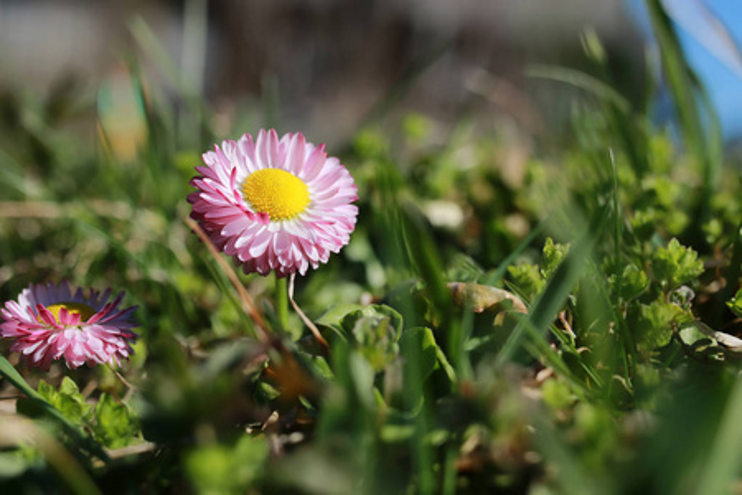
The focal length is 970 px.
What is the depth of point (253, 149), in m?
0.159
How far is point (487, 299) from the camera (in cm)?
14.7
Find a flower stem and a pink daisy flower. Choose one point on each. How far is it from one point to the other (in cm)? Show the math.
Flower stem: at (282, 302), depth ≈ 15.9 cm
Pink daisy flower: at (274, 202), depth ≈ 15.4 cm
Offset in the image plane ≈ 1.6 cm
Depth offset = 15.9 - 15.4 = 0.5 cm
Straight-line distance = √(offset in the image plane² + depth offset²) = √(1.6² + 0.5²) = 1.7 cm
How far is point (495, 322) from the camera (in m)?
0.147
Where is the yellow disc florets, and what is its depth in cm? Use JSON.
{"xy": [276, 193], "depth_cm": 15.4}
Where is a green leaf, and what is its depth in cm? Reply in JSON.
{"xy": [375, 334], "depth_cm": 13.3}
